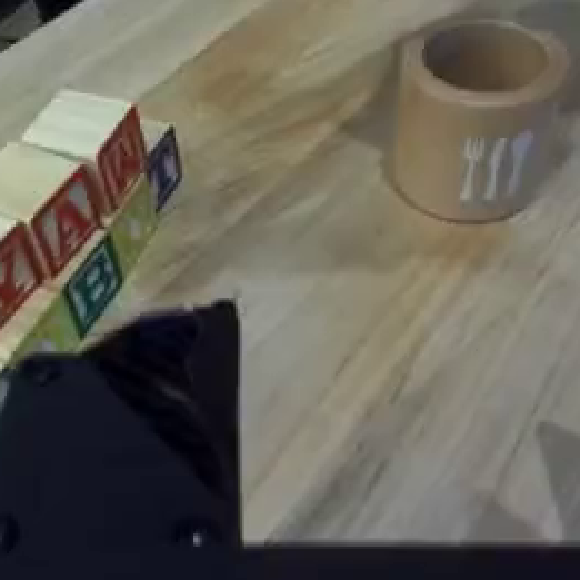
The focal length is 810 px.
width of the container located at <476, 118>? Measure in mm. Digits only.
62
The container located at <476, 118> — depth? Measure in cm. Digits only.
27.9
